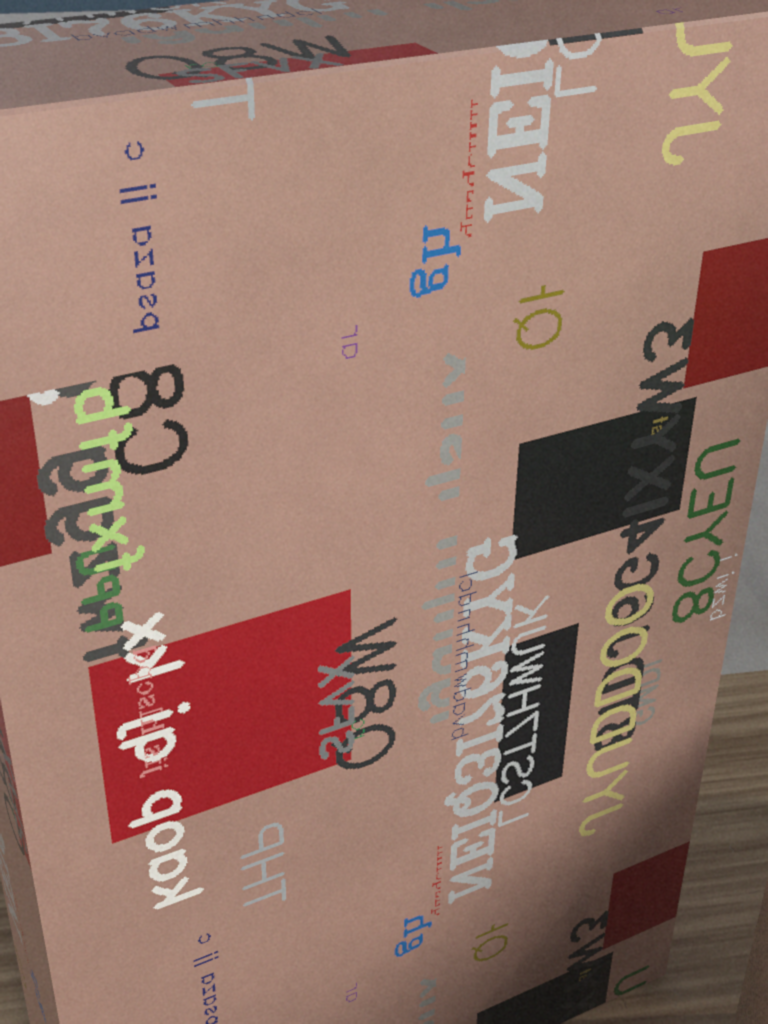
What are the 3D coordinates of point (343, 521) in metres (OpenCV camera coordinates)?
(-0.008, 0.002, 0.279)

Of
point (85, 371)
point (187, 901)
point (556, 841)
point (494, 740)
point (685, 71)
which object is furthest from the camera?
point (556, 841)

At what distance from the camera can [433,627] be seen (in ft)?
1.006

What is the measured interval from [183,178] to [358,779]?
0.152 meters

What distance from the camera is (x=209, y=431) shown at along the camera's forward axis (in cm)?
25.3

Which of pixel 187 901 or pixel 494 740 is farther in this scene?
pixel 494 740

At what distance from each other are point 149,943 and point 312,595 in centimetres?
9.4

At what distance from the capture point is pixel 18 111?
0.685 ft

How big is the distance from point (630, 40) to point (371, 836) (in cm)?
18.9

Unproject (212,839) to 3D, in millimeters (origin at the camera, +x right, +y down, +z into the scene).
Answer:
(-38, 73, 306)

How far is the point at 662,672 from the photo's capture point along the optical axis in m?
0.355

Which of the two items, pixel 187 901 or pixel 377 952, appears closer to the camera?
pixel 187 901

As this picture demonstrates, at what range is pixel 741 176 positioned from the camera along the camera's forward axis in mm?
284

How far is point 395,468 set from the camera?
27.9 cm

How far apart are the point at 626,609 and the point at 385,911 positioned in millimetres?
98

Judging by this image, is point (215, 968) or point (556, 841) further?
point (556, 841)

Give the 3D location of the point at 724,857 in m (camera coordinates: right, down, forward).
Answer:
(0.118, 0.120, 0.476)

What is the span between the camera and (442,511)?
0.291 metres

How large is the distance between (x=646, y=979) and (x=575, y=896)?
0.063 metres

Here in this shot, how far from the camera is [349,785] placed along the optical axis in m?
0.319

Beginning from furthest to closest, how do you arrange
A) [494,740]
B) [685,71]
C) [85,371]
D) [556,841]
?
[556,841] > [494,740] > [685,71] > [85,371]

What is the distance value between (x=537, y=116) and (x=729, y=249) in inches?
2.46

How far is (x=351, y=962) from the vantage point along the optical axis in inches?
13.89
